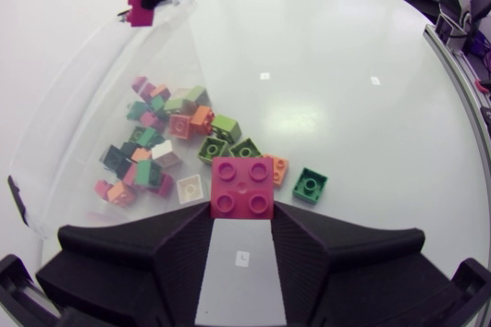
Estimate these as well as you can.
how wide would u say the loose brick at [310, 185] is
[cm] 3.3 cm
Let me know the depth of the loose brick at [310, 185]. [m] 0.229 m
